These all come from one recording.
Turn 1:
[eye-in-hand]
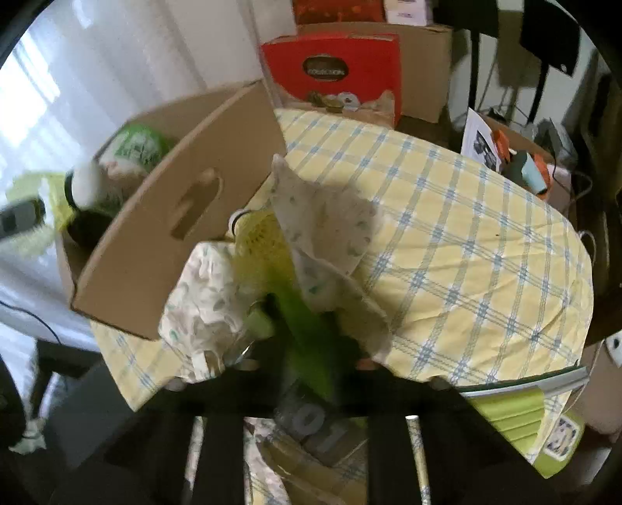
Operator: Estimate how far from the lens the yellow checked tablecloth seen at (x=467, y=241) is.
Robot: 16.1 cm or so.
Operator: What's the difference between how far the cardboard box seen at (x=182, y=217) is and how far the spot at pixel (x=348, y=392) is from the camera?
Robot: Depth difference is 9.3 cm.
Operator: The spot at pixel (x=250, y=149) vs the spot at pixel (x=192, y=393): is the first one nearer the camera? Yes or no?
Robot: no
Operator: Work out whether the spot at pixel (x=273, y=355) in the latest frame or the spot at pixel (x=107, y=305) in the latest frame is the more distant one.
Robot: The spot at pixel (x=107, y=305) in the latest frame, by depth.
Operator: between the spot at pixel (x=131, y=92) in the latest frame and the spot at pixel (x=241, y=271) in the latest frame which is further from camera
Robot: It's the spot at pixel (x=131, y=92) in the latest frame.
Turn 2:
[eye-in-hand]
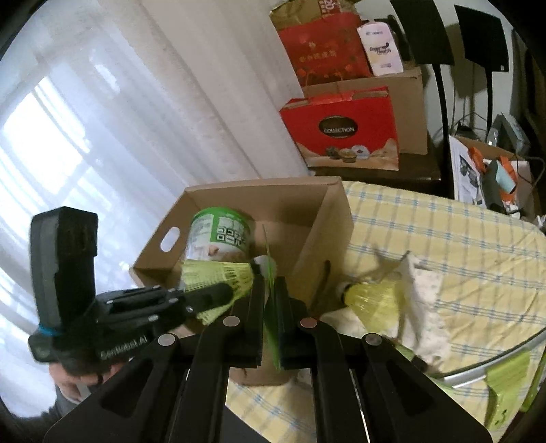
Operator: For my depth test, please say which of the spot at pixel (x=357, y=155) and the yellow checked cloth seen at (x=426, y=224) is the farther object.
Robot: I'd go with the spot at pixel (x=357, y=155).
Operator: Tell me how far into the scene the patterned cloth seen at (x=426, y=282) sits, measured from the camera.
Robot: Around 15.7 cm.
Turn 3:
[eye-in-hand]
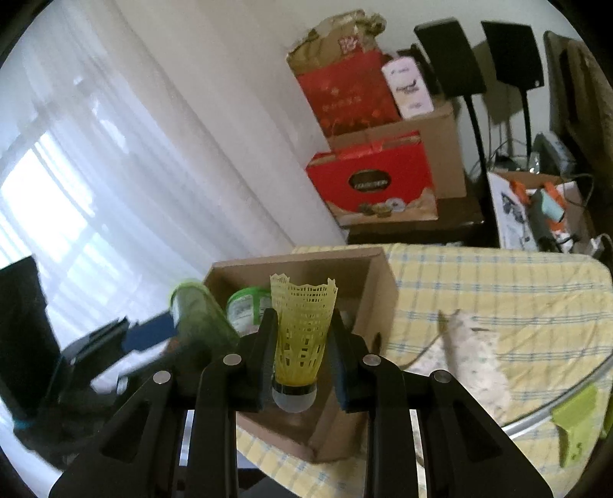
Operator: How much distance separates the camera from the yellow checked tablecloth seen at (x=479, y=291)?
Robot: 24.4 cm or so.
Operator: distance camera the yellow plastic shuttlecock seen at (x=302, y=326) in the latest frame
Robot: I'd estimate 10.0 cm.
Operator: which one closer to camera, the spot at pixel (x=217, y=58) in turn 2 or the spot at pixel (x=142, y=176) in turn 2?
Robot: That would be the spot at pixel (x=217, y=58) in turn 2.
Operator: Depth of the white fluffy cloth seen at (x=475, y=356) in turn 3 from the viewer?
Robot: I'd say 16.7 cm.
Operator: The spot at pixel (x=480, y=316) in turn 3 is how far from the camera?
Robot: 22.3 cm or so.
